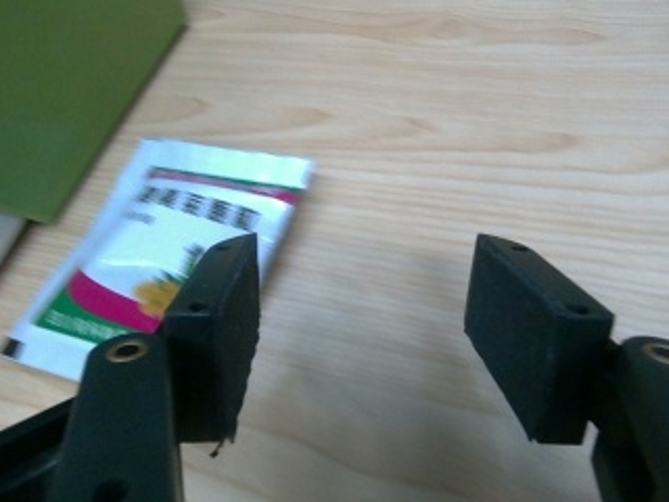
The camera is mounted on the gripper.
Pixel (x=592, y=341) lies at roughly 6.9 cm from the camera.
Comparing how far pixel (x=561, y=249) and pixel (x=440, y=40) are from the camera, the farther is pixel (x=440, y=40).
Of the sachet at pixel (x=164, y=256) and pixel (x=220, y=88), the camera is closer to the sachet at pixel (x=164, y=256).
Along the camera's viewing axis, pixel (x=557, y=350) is 6.9 cm out.
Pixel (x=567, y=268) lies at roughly 12.7 cm from the camera.
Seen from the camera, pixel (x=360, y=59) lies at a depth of 18.6 cm.
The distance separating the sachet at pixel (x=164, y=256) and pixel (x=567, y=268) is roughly 11.5 cm.
